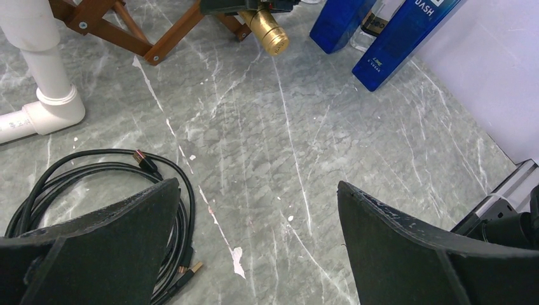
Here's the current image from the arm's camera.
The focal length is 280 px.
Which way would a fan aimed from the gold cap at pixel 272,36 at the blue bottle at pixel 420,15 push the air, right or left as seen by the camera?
right
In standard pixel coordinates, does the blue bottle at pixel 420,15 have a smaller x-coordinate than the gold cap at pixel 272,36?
no
